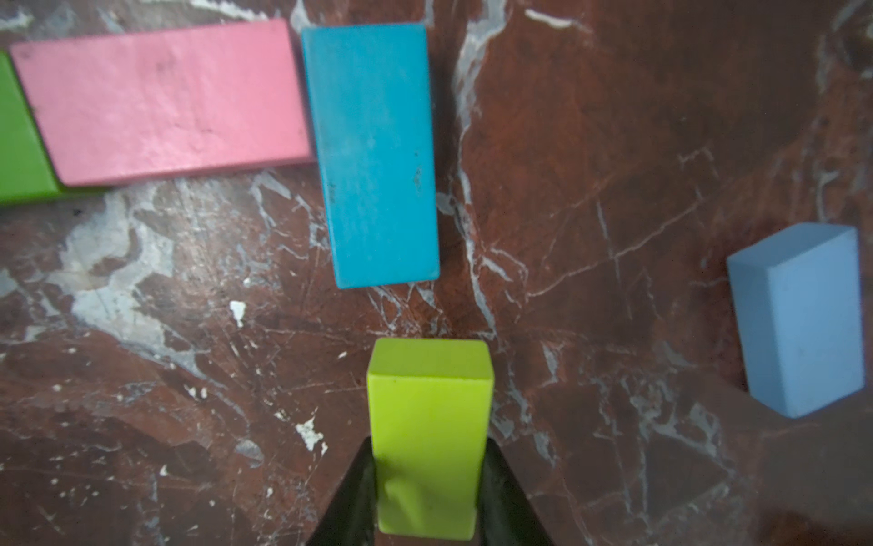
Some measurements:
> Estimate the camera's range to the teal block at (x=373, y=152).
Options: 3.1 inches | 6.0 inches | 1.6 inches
3.1 inches
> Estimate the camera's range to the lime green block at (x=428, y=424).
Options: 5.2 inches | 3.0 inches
3.0 inches
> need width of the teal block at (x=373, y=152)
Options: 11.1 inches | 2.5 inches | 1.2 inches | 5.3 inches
1.2 inches
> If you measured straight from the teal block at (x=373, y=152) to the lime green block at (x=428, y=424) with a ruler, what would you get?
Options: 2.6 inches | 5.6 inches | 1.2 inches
2.6 inches
